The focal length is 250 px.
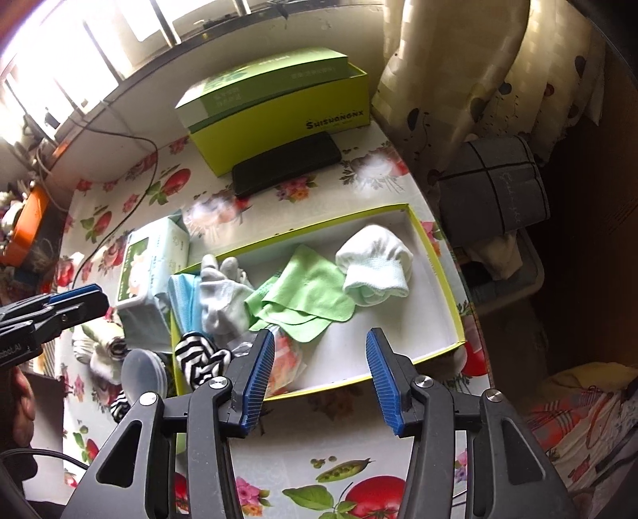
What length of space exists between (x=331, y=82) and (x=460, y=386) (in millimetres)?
406

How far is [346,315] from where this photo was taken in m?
0.237

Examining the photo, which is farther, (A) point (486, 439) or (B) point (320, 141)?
(B) point (320, 141)

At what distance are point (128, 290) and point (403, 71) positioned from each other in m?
0.467

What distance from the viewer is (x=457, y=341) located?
19.1 cm

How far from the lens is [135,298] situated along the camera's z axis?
0.217 metres

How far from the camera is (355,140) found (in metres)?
0.343

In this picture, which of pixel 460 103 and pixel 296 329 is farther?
pixel 460 103

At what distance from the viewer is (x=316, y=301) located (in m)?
0.245

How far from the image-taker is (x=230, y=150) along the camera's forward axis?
32.9 centimetres

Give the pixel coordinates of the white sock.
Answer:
[375,266]

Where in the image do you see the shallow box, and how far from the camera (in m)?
(435,264), 0.215 m

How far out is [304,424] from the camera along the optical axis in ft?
0.676

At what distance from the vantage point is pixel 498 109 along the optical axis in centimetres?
42.9

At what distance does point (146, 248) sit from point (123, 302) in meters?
0.072

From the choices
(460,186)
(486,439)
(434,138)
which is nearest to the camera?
(486,439)

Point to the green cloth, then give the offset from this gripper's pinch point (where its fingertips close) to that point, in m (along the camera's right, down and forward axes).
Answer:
[305, 294], offset (-0.014, -0.014, 0.117)

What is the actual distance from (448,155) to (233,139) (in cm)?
35.3

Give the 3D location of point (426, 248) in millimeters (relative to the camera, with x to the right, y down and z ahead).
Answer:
(107, -22, 225)

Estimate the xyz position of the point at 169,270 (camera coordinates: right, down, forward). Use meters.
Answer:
(-0.177, -0.002, 0.252)
